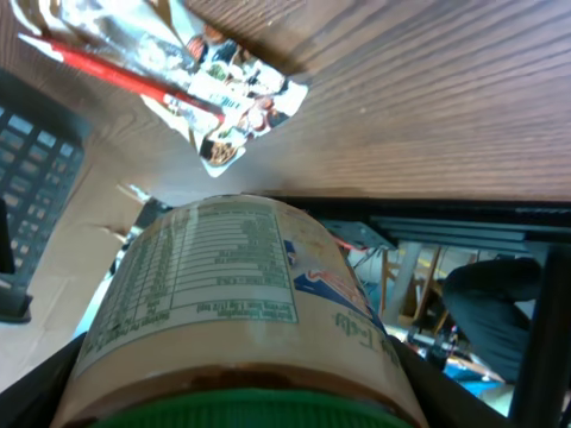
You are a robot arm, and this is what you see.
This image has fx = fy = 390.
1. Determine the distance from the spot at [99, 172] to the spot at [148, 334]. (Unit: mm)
872 mm or so.
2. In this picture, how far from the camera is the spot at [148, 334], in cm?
Maybe 6.5 cm.
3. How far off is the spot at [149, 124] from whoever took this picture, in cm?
Its depth is about 43.0 cm.
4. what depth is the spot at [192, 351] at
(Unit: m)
Depth: 0.061 m.
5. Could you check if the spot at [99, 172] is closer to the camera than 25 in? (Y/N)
N.
